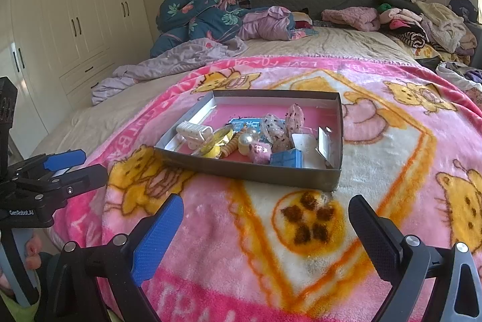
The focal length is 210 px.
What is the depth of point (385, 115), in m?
0.378
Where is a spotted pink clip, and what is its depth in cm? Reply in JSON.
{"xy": [296, 117], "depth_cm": 34.0}
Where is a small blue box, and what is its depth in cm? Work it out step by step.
Position in the image: (286, 158)
Opposite edges: (270, 158), (302, 158)
Apparent size = 302 - 270 = 32 px
True size ~ 4.3 cm
Depth = focal length * true size / apparent size = 210 * 4.3 / 32 = 28.2 cm
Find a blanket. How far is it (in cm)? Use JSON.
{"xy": [308, 226], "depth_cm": 22.3}
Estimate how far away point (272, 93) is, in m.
0.448
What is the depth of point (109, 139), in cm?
44.2
